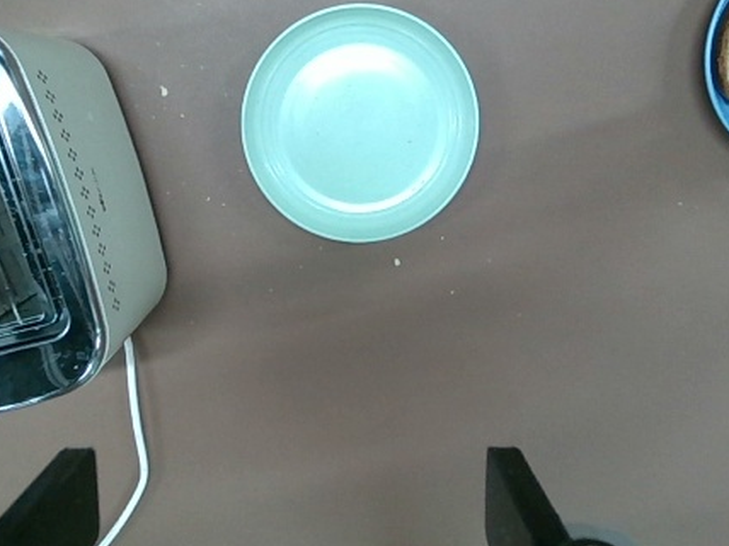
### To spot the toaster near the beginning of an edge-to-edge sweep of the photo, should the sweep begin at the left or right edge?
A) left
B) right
A)

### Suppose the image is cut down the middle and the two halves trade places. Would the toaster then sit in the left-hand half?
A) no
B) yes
A)

